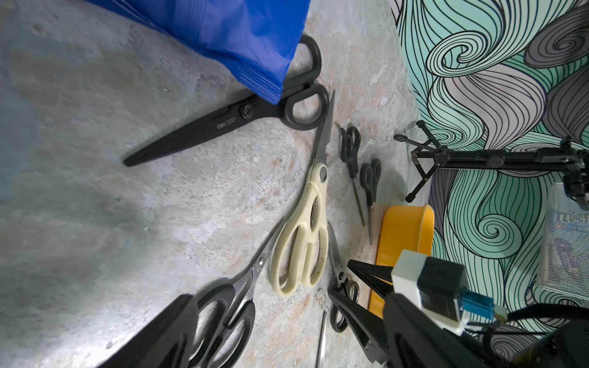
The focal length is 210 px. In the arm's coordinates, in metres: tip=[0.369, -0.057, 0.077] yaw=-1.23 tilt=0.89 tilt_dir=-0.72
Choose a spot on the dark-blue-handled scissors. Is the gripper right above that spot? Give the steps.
Dark-blue-handled scissors: pixel (232, 297)
Where the gripper would land: (216, 260)
Offset right in the image ≈ 0.009 m
Offset up in the image ≈ -0.026 m
Image right, in the arm's axes = (cos(yaw), sin(yaw)) = (cos(-1.23), sin(-1.23)) = (0.334, -0.942)
Image up, in the arm's axes = (-sin(yaw), cos(yaw)) = (0.942, 0.334)
Move = offset right × image right + offset up × image up = 0.009 × (0.334, -0.942) + (-0.026) × (0.942, 0.334) = (-0.021, -0.017) m
Goal = tip + move = (0.369, -0.057) + (-0.021, -0.017) = (0.348, -0.074) m
Length of the move = √((-0.021)² + (-0.017)²) = 0.027 m
Lined up (within 0.02 m)? 0.027 ≥ 0.02, so no
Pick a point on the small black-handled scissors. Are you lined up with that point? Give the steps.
Small black-handled scissors: pixel (232, 116)
Where the gripper would land: (216, 260)
Offset right in the image ≈ 0.008 m
Offset up in the image ≈ 0.091 m
Image right, in the arm's axes = (cos(yaw), sin(yaw)) = (cos(-1.23), sin(-1.23)) = (0.334, -0.942)
Image up, in the arm's axes = (-sin(yaw), cos(yaw)) = (0.942, 0.334)
Move = offset right × image right + offset up × image up = 0.008 × (0.334, -0.942) + 0.091 × (0.942, 0.334) = (0.088, 0.023) m
Goal = tip + move = (0.369, -0.057) + (0.088, 0.023) = (0.457, -0.034) m
Length of the move = √(0.088² + 0.023²) = 0.091 m
Lined up (within 0.02 m)? 0.091 ≥ 0.02, so no
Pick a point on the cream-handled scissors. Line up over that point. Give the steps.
Cream-handled scissors: pixel (307, 219)
Where the gripper would land: (216, 260)
Offset right in the image ≈ 0.087 m
Offset up in the image ≈ 0.015 m
Image right, in the arm's axes = (cos(yaw), sin(yaw)) = (cos(-1.23), sin(-1.23)) = (0.334, -0.942)
Image up, in the arm's axes = (-sin(yaw), cos(yaw)) = (0.942, 0.334)
Move = offset right × image right + offset up × image up = 0.087 × (0.334, -0.942) + 0.015 × (0.942, 0.334) = (0.043, -0.077) m
Goal = tip + move = (0.369, -0.057) + (0.043, -0.077) = (0.412, -0.134) m
Length of the move = √(0.043² + (-0.077)²) = 0.088 m
Lined up before moving (within 0.02 m)? 0.088 ≥ 0.02, so no
